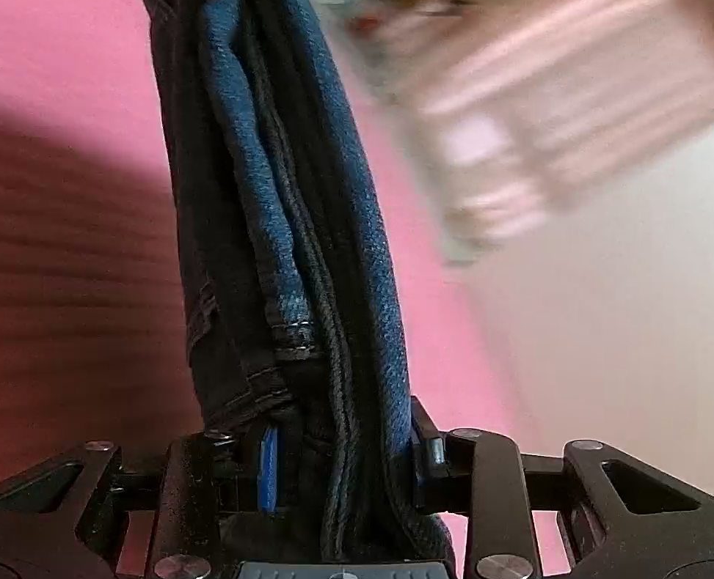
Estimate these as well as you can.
**hey which is further back, the spot at pixel (210, 503) or the spot at pixel (373, 362)**
the spot at pixel (373, 362)

**Which is the far one, the spot at pixel (257, 228) or the spot at pixel (582, 124)?**
the spot at pixel (582, 124)

**depth from camera for the spot at pixel (75, 104)
Answer in centimeters.**
20.1 cm

**Say the depth of the spot at pixel (337, 463). Answer in centimeters.**
9.6 cm

**Find the depth of the spot at pixel (604, 3). Answer in centimeters.**
216.4 cm

